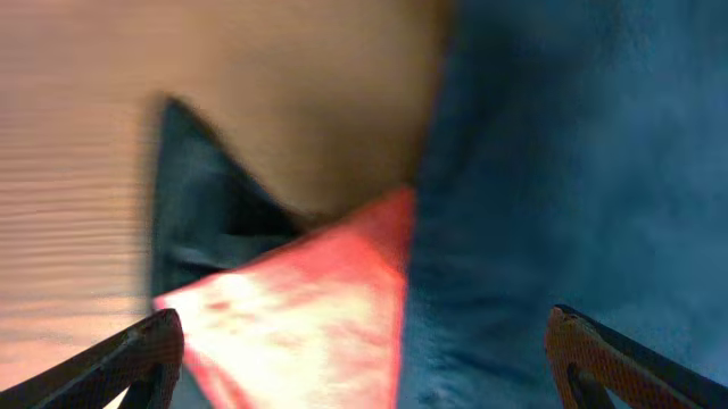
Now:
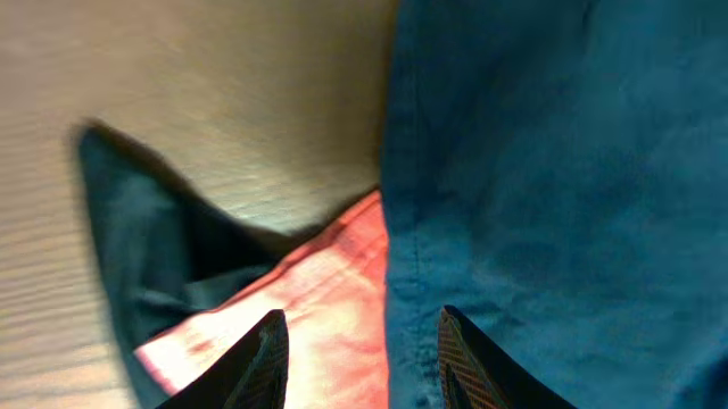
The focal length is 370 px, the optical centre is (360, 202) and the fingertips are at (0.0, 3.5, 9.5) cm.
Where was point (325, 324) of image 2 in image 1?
[340, 305]
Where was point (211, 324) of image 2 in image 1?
[232, 284]
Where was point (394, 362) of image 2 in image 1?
[406, 353]
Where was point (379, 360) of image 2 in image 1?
[385, 353]
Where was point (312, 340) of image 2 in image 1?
[324, 321]
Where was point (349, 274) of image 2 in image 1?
[364, 259]
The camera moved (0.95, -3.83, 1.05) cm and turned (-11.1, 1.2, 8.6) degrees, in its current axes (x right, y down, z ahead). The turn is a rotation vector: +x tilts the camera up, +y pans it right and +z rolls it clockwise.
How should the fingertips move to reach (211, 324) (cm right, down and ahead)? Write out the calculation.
Same point in image 1: (232, 284)
Lens distortion: small
With the camera's turn undone = (232, 284) rotated by (11.1, -1.2, -8.6) degrees = (235, 230)
Parallax in y = 230 - 324 = -94 px
Pixels from centre = 230 - 202 = 28 px
Depth = (focal length * move down - pixels from centre * move ahead) / parallax = (370 * (-3.83) - 28 * 1.05) / (-94) = (-1417.1 - 29.4) / (-94) = -1446.5 / (-94) = 15.4 cm
Right of the camera = (x - centre x) * depth / focal length = (211 - 360) * 15.4 / 370 = -6.2 cm
Down from the camera = (y - centre y) * depth / focal length = (324 - 202) * 15.4 / 370 = 5.1 cm
Offset = (right, down, depth) - fingertips = (-6.2, 5.1, 15.4) - (0.0, 3.5, 9.5) = (-6.2, 1.6, 5.9) cm
If I closed now, would that point be between the fingertips? no
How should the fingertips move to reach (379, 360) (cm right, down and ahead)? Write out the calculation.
Same point in image 1: (385, 353)
Lens distortion: small
With the camera's turn undone = (385, 353) rotated by (11.1, -1.2, -8.6) degrees = (392, 270)
Parallax in y = 270 - 360 = -90 px
Pixels from centre = 270 - 202 = 68 px
Depth = (focal length * move down - pixels from centre * move ahead) / parallax = (370 * (-3.83) - 68 * 1.05) / (-90) = (-1417.1 - 71.4) / (-90) = -1488.5 / (-90) = 16.5 cm
Right of the camera = (x - centre x) * depth / focal length = (379 - 360) * 16.5 / 370 = 0.8 cm
Down from the camera = (y - centre y) * depth / focal length = (360 - 202) * 16.5 / 370 = 7.0 cm
Offset = (right, down, depth) - fingertips = (0.8, 7.0, 16.5) - (0.0, 3.5, 9.5) = (0.8, 3.5, 7.0) cm
If I closed now, would that point be between the fingertips? no
